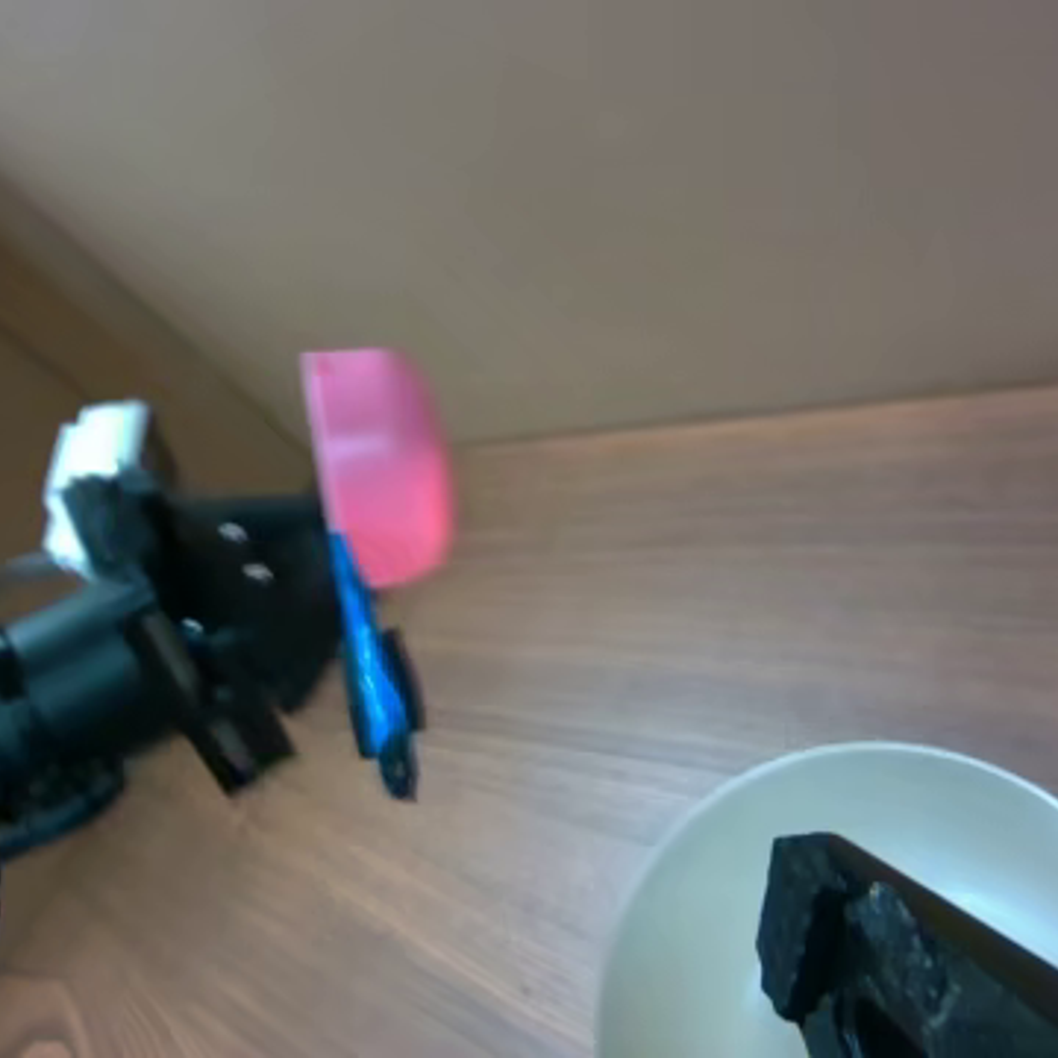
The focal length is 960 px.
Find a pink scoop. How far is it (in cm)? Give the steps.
Pixel: (383, 459)
Opposite edges: (317, 475), (445, 454)
Size in pixels = √((445 - 317)² + (475 - 454)²) = 130 px
Actual size ≈ 3.5 cm
Distance from the camera = focal length · actual size / size in pixels = 960 · 3.5 / 130 = 25.8 cm
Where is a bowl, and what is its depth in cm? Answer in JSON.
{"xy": [944, 812], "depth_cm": 30.0}
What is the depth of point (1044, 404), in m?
0.460
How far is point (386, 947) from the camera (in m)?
0.550
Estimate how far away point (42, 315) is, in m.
0.901
